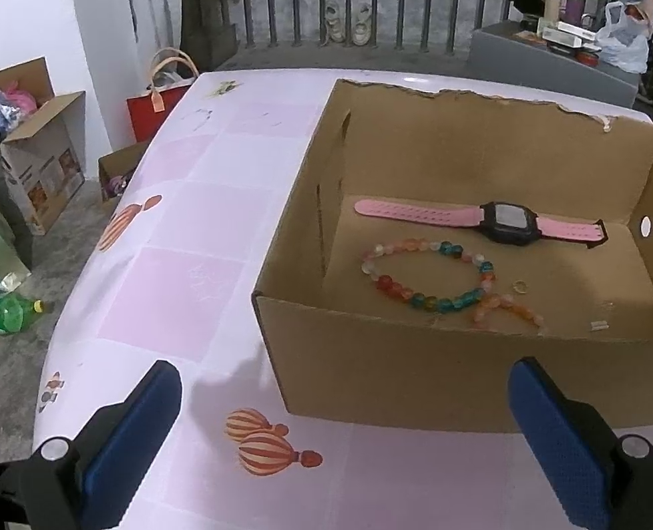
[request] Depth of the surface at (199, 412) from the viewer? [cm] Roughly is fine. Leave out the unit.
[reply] 24
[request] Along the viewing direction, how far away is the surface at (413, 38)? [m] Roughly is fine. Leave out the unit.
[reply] 2.05
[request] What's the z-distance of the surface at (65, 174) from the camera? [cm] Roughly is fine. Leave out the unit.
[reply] 115
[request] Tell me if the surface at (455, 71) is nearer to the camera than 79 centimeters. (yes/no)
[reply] No.
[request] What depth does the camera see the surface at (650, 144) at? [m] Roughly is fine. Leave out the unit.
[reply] 0.27
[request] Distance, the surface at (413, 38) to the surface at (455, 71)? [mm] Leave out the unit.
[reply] 395
